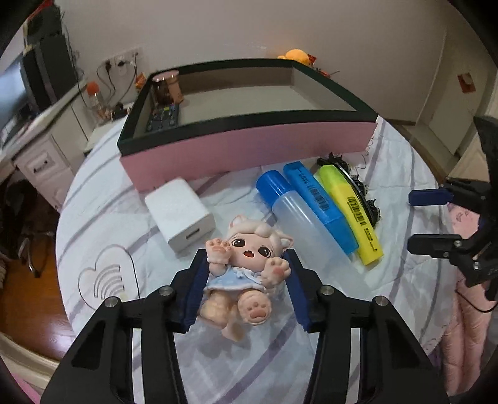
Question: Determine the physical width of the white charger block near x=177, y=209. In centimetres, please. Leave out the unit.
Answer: 3.8

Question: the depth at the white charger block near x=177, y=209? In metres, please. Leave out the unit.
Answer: 0.136

